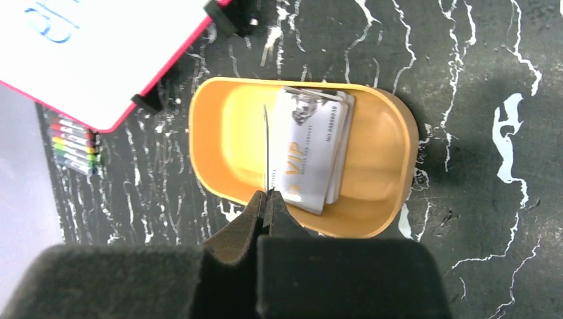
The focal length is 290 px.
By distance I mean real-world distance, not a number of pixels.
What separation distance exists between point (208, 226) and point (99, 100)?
202mm

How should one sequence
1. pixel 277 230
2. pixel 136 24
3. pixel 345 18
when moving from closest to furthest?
pixel 277 230 < pixel 345 18 < pixel 136 24

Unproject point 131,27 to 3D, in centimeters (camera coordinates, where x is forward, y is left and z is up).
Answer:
(26.4, 13.9, 12.5)

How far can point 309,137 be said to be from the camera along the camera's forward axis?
0.212 meters

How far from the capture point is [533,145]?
16.2cm

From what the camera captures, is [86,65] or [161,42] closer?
[161,42]

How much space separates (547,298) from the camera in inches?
6.71

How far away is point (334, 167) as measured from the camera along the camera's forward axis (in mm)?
211

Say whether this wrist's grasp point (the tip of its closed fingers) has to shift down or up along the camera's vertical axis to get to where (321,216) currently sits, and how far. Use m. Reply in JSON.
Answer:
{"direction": "down", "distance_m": 0.024}

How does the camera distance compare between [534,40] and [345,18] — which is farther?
[345,18]

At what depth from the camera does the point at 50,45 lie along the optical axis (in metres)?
0.292

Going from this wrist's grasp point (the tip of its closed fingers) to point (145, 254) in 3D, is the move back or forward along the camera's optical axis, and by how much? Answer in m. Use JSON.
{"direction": "back", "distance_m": 0.117}

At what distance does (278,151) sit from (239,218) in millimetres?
134

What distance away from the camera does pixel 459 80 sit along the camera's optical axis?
0.177 metres

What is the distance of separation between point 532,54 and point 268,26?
18.5 cm

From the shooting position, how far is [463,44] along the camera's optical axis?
172 millimetres

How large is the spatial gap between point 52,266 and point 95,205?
0.595 metres

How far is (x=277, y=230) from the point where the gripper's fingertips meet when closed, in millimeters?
61

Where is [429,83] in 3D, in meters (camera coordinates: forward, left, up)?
(0.186, -0.096, 0.051)

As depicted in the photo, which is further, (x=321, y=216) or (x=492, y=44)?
(x=321, y=216)

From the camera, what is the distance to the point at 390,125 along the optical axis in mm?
198

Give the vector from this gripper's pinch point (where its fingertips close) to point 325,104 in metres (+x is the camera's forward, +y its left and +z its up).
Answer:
(0.052, -0.038, 0.058)

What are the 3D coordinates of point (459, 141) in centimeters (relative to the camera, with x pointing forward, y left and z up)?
(18.2, -11.3, 1.3)

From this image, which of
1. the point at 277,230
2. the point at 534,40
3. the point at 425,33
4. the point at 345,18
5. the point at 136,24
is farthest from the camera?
the point at 136,24

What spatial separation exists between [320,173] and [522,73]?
133 mm

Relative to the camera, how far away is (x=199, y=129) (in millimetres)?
266

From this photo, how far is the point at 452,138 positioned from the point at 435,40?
0.063 m
